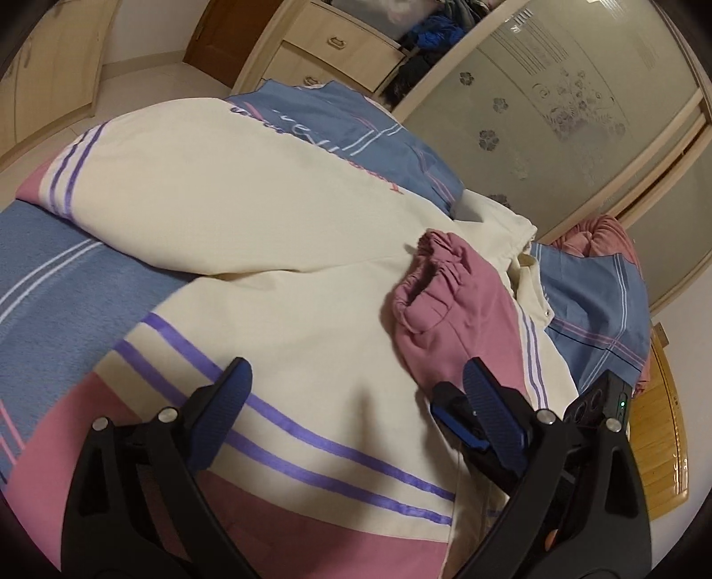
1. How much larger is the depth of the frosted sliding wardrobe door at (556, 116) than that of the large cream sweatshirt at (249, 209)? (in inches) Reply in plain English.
About 18.5 inches.
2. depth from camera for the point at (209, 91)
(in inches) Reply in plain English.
The camera is 45.0 inches from the point at (209, 91).
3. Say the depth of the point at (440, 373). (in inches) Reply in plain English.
About 6.9 inches from the camera.
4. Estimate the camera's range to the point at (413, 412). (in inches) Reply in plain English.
Roughly 6.7 inches from the viewpoint.
